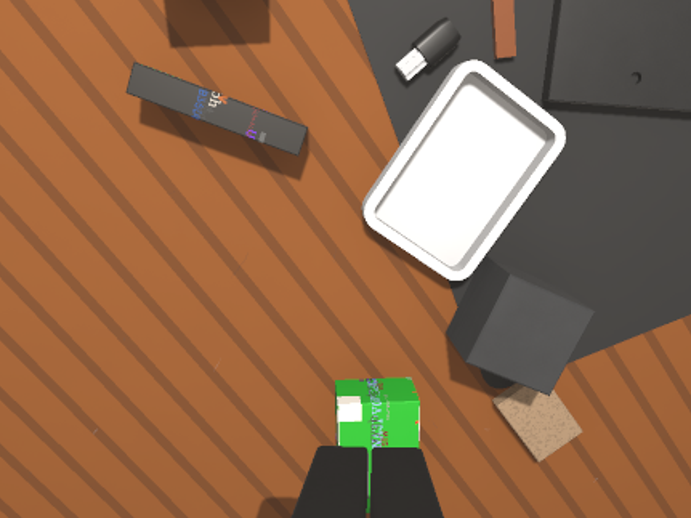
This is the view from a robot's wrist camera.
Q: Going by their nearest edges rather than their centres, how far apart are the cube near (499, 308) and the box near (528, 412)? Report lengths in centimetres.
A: Approximately 1.2 cm
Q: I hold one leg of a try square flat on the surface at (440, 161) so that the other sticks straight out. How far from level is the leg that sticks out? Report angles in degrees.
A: Approximately 90°
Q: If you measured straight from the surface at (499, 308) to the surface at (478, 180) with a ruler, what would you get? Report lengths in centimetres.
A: Approximately 8.9 cm
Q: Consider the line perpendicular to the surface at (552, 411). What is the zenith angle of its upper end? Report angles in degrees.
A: Approximately 0°
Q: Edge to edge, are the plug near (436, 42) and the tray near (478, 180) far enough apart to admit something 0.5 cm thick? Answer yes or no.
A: Yes
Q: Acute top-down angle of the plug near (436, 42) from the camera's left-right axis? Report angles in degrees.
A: Approximately 40°
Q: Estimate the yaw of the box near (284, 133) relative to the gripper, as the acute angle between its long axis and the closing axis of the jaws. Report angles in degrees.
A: Approximately 19°
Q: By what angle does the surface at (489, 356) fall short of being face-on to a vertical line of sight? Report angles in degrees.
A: Approximately 0°
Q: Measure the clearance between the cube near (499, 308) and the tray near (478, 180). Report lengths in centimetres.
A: Approximately 0.5 cm
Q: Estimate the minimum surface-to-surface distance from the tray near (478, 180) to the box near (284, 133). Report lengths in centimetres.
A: Approximately 4.9 cm
